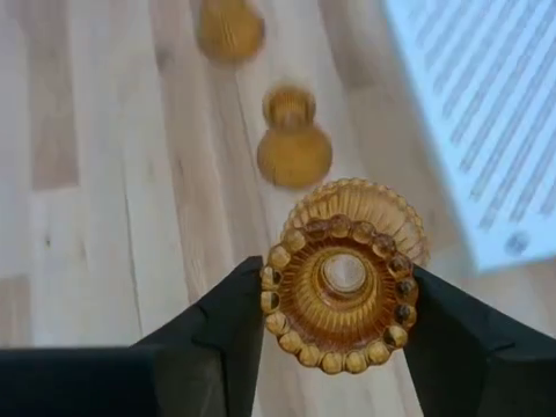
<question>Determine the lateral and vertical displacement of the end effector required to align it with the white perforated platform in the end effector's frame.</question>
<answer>12.5 cm right, 5.4 cm up</answer>
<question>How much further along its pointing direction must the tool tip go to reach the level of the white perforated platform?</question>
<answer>around 12.5 cm</answer>
